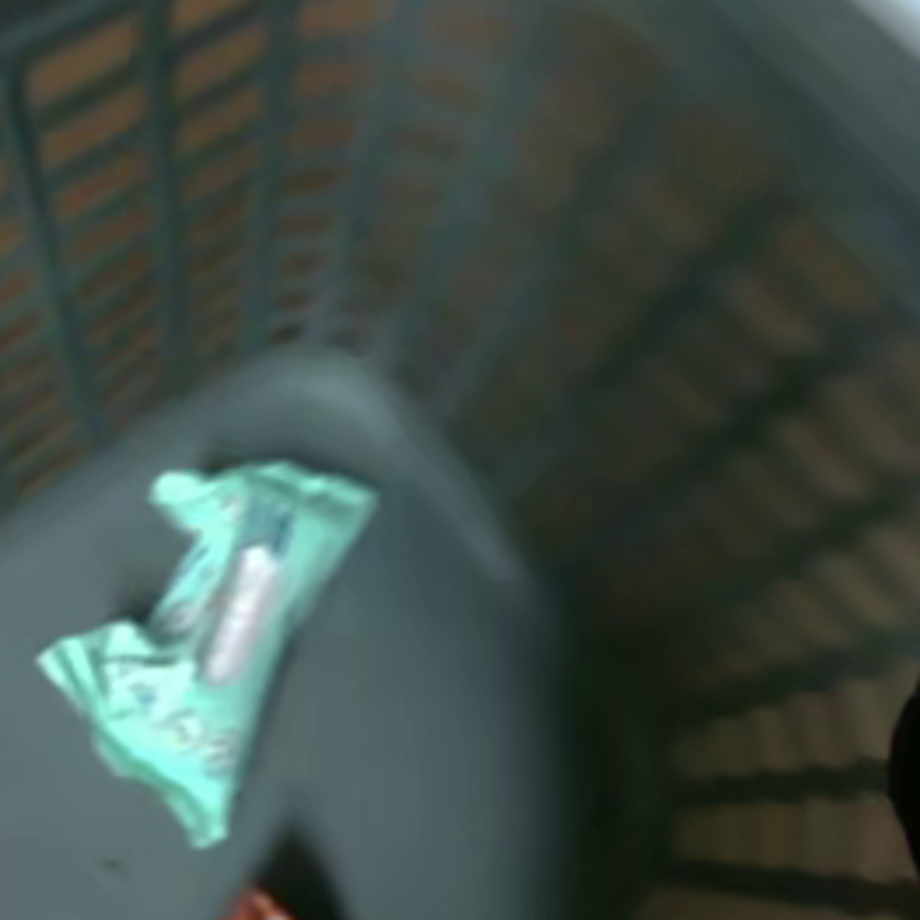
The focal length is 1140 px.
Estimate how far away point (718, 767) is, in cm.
37.2
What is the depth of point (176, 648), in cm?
36.5
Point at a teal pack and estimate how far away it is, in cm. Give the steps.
Location: (162, 680)
Edge pixels: (120, 773), (258, 467)
Size in the image = √((258 - 120)² + (773 - 467)²) = 336 px
Real size ≈ 10.8 cm
Depth = focal length × real size / size in the image = 1140 × 10.8 / 336 = 36.6 cm
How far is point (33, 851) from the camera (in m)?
0.360
